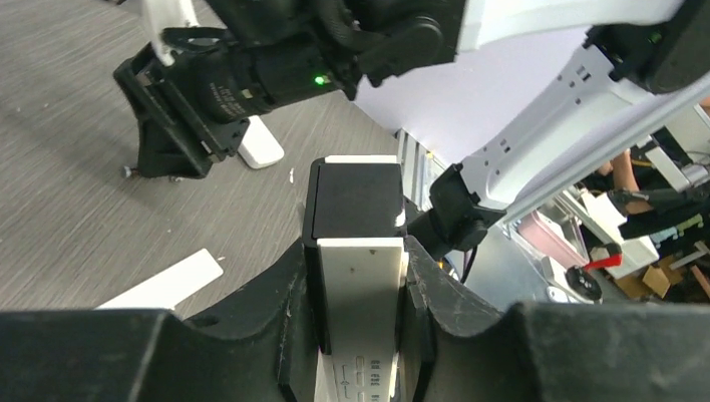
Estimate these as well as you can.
Depth estimate for the point at (465, 66), please. (in m)
~0.742m
What distance separates the point at (263, 311) from the point at (154, 326) (m)?
~0.044m
hey which is further back, the point at (458, 205) or the point at (263, 311)
the point at (458, 205)
